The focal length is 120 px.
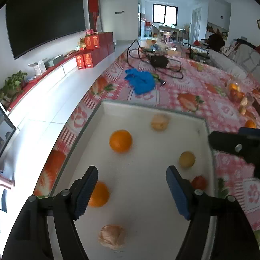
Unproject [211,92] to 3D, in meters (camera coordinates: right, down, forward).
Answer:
(0.271, -0.130, 0.333)

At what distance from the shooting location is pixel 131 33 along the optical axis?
341.8 cm

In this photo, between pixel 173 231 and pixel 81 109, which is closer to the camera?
pixel 173 231

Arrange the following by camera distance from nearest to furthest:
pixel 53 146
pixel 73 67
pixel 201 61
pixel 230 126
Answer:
pixel 53 146, pixel 230 126, pixel 201 61, pixel 73 67

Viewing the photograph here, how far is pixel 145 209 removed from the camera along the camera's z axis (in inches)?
5.33

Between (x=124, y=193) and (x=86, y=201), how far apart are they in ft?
0.292

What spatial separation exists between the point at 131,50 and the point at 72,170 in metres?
0.589

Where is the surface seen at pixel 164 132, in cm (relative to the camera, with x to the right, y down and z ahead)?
(6.3, 0.4, 22.2)

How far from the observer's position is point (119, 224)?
12.2 cm

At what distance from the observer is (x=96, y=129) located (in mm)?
227

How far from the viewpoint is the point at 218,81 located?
1.329 feet

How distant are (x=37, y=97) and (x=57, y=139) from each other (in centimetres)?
150.7

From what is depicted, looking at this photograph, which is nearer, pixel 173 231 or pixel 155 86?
pixel 173 231

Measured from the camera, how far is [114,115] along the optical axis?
0.251 m

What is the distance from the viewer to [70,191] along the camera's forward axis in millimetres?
70

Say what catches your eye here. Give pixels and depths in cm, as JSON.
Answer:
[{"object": "blue cloth", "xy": [140, 81], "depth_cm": 33.3}, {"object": "yellowish fruit", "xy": [187, 159], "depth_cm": 16.3}, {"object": "white tray", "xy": [150, 109], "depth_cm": 22.3}]

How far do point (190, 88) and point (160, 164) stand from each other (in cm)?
28.0

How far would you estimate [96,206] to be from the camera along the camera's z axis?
0.125 m
